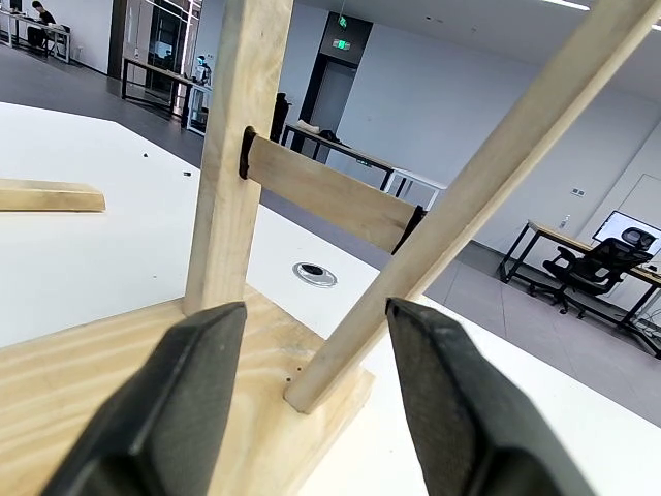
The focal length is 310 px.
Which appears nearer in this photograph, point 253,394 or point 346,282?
point 253,394

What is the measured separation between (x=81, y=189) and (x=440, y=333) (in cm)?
38.8

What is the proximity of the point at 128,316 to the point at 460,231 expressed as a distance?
0.21 meters

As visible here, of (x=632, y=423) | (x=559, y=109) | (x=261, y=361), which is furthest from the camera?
(x=632, y=423)

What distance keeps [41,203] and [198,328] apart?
34.2 centimetres

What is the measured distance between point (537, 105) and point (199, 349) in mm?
131

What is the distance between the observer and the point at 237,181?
184 millimetres

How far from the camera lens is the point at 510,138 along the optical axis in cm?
11.4

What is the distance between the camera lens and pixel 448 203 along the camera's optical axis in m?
0.13

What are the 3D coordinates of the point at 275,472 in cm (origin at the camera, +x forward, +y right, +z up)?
(15.5, -2.6, -9.9)

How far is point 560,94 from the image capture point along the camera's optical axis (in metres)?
0.10

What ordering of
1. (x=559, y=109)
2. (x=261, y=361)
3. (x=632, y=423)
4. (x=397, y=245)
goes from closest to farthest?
(x=559, y=109) < (x=397, y=245) < (x=261, y=361) < (x=632, y=423)

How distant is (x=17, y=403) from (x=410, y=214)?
204 mm

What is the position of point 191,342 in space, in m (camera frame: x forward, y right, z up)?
(0.068, -0.029, -0.015)

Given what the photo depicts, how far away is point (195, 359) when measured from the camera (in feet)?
0.22

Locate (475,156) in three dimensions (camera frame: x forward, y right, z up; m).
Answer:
(0.121, 0.057, 0.044)

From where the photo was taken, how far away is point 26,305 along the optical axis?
19.7cm

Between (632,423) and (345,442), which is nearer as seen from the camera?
(345,442)

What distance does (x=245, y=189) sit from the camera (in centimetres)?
19.1

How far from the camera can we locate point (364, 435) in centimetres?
21.0

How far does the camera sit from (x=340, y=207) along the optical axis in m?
0.16

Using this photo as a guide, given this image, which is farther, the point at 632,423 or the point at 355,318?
the point at 632,423
